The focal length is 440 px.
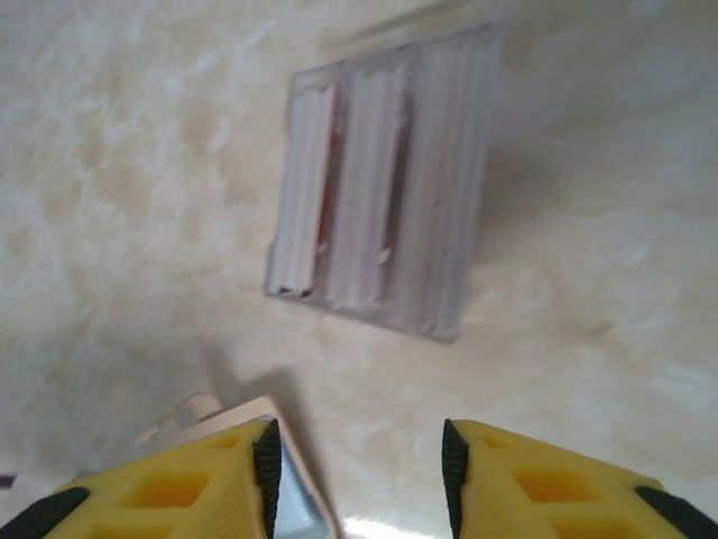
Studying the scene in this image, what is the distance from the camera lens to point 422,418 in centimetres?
21.3

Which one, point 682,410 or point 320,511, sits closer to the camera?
point 682,410

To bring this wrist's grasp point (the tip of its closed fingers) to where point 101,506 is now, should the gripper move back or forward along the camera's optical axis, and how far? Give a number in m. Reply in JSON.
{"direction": "back", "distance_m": 0.034}

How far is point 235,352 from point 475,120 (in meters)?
0.207

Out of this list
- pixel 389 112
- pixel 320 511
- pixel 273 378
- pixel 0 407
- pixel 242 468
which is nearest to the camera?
pixel 242 468

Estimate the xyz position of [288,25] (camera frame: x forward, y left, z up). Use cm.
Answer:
(26.2, 4.2, 14.9)

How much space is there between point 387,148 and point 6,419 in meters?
0.494

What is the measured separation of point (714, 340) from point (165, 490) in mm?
182

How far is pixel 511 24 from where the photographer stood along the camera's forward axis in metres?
0.196

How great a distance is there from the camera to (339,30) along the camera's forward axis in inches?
9.59

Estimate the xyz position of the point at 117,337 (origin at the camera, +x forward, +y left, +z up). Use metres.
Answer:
(0.343, 0.189, -0.049)

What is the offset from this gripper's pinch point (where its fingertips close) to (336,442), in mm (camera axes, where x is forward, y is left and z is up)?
(144, 13, -55)

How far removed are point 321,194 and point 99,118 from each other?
29.8 cm

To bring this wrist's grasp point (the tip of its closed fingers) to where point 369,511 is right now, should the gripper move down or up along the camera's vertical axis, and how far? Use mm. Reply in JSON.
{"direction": "down", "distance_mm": 87}

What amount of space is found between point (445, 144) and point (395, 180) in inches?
0.88

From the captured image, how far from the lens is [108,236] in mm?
353

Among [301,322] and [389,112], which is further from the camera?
[301,322]

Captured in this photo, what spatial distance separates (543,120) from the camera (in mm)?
188

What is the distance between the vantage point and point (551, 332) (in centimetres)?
18.5

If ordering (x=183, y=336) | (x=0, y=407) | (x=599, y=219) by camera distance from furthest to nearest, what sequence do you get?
(x=0, y=407) → (x=183, y=336) → (x=599, y=219)

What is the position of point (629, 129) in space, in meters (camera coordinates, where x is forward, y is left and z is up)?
(0.172, -0.107, 0.057)

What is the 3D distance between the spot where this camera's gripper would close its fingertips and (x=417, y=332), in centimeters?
5.2

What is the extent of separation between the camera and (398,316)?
145 millimetres

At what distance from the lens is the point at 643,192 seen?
169mm

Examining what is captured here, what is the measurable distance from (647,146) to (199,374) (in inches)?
10.90

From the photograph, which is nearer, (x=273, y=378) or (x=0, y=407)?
(x=273, y=378)

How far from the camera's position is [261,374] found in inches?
10.46
